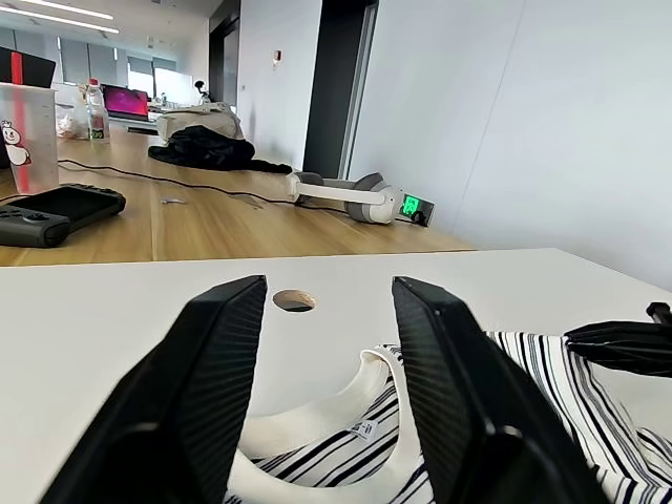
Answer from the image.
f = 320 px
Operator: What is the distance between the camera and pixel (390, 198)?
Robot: 29.6 inches
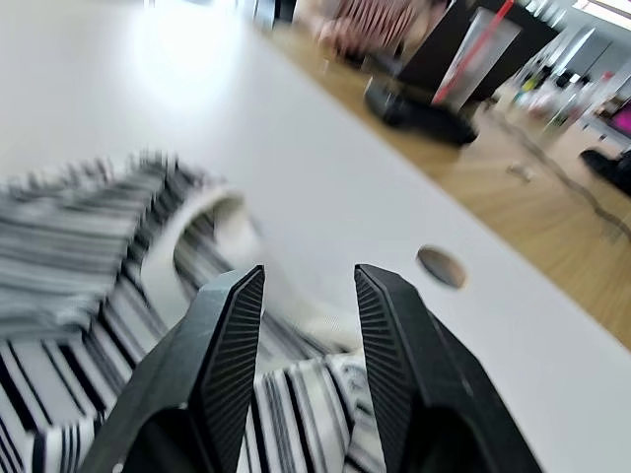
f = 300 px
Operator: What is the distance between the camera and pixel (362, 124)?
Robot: 17.1 inches
